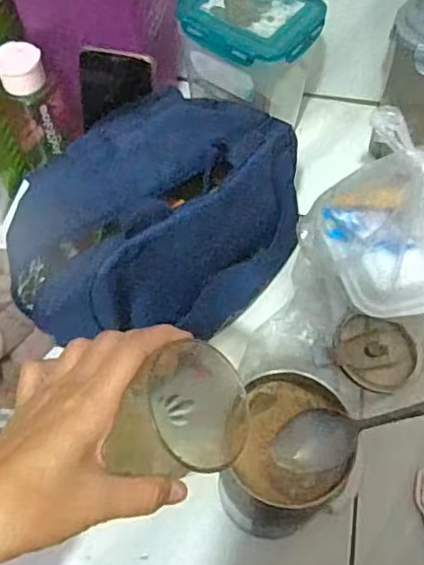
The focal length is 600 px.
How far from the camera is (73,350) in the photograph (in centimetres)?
36.0

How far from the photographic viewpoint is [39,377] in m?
0.36

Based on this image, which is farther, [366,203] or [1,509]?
[366,203]

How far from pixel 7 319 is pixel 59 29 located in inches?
11.46

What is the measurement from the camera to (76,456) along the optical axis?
301mm

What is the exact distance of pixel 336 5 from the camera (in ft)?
2.05

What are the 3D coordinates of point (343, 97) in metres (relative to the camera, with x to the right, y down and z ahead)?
(0.168, -0.238, 0.740)

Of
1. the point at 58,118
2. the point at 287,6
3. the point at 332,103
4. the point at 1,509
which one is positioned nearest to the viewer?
the point at 1,509

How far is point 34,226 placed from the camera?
0.48 meters

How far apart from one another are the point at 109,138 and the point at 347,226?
232mm

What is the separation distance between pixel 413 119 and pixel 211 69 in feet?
0.77

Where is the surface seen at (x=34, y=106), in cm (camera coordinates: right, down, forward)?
(-17.8, -17.6, 58.7)

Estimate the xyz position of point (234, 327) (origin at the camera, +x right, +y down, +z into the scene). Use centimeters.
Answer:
(2.2, 4.3, 59.4)

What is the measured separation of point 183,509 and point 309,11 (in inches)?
18.39

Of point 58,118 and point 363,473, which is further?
point 58,118

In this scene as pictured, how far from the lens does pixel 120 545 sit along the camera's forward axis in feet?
1.69

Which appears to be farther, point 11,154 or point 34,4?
point 11,154

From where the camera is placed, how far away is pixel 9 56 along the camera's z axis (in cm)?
55.6

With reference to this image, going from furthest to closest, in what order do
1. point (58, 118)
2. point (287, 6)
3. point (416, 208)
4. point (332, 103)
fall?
point (332, 103) > point (58, 118) > point (287, 6) > point (416, 208)

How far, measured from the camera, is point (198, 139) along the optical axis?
51.2 centimetres

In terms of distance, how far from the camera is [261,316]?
60.0 centimetres

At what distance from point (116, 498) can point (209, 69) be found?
1.398 feet

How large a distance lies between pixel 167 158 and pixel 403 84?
0.28m
